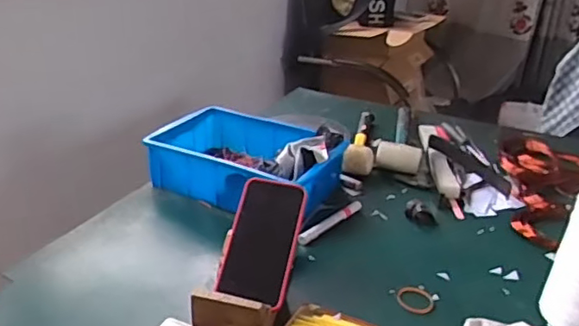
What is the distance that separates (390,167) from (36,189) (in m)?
0.798

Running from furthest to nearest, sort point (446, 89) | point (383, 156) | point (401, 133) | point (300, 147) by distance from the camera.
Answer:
point (446, 89) > point (401, 133) > point (383, 156) > point (300, 147)

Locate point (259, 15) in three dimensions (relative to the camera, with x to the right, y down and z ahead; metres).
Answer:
(-0.099, -0.474, 1.912)

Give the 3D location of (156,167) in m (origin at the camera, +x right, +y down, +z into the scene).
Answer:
(-0.213, 0.008, 0.935)

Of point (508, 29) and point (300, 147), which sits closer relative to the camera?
point (300, 147)

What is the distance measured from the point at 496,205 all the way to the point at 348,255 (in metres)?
0.276

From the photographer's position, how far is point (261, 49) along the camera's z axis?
1.976m

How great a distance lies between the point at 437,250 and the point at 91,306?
18.39 inches

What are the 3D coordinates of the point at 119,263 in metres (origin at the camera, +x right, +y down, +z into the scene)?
(-0.219, 0.129, 0.751)

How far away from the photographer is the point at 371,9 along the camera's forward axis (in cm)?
194.9

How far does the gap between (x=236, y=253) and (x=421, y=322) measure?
24.9 cm

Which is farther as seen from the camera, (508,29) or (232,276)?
(508,29)

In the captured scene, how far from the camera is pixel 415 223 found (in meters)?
0.893

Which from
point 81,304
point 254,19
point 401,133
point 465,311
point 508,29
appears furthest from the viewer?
point 508,29

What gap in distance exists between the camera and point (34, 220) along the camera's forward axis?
1.312 meters

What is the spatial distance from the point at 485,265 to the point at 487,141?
1.418ft

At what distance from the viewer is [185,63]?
1.678 metres

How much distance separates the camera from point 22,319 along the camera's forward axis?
2.164 feet

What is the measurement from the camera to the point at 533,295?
28.89 inches

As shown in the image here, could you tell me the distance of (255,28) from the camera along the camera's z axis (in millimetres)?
1921

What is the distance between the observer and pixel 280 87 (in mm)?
2076

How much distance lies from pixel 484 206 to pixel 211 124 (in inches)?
18.98

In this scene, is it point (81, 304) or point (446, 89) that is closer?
point (81, 304)
